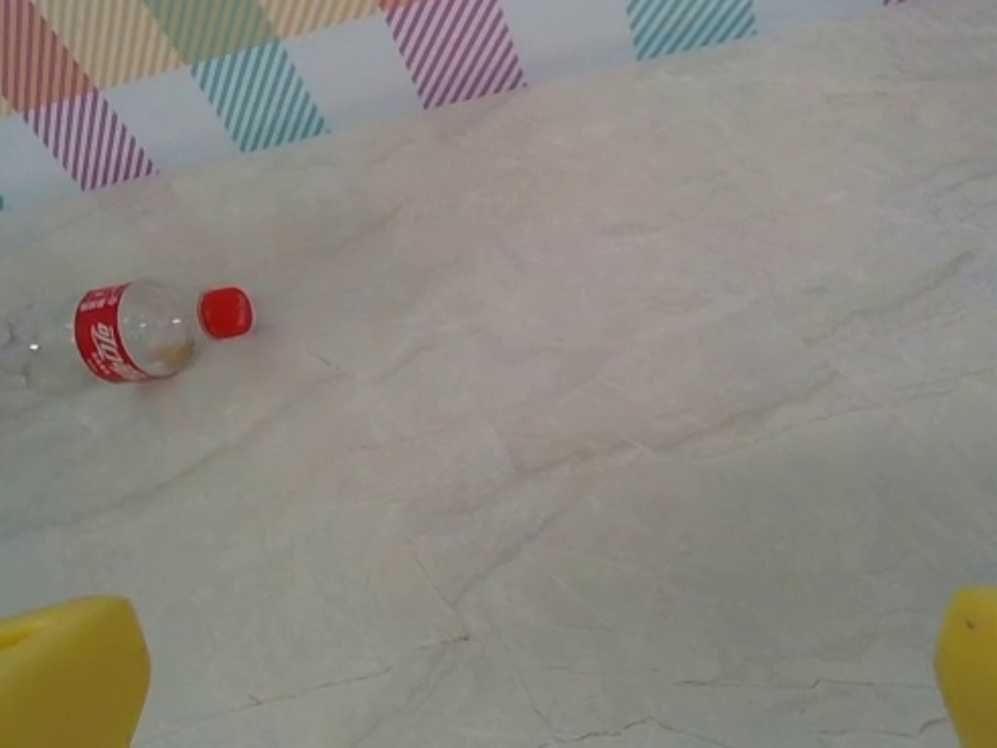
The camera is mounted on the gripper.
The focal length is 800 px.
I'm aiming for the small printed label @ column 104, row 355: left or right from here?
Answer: Left, no doubt.
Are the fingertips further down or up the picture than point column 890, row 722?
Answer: In the picture, the fingertips appear further up.
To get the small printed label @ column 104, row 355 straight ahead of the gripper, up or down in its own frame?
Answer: Move down.
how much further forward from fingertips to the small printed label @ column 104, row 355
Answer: Close to 34.0 cm.
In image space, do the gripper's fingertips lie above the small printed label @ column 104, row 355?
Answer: No.
